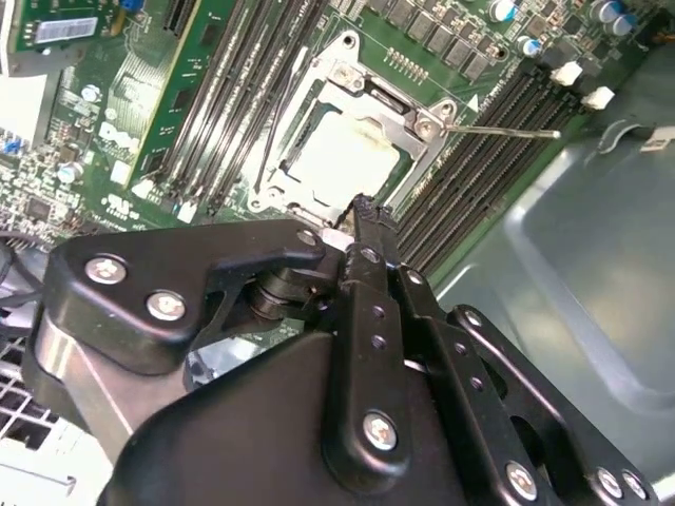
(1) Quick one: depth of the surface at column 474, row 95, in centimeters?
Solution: 19.7 centimeters
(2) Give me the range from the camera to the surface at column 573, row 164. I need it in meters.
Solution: 0.207 meters
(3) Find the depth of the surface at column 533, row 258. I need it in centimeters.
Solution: 20.0 centimeters
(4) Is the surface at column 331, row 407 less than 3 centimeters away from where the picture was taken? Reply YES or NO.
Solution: NO
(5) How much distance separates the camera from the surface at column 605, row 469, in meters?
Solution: 0.081 meters
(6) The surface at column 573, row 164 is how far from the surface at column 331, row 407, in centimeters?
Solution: 19.6 centimeters
